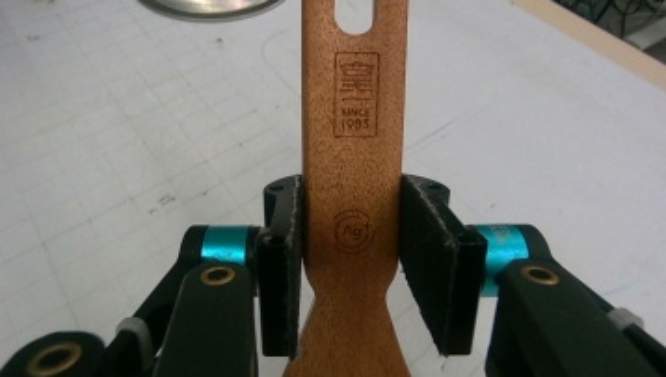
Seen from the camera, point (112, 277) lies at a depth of 19 centimetres.
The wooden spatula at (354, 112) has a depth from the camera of 9 centimetres.
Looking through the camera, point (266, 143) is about 25 centimetres away.
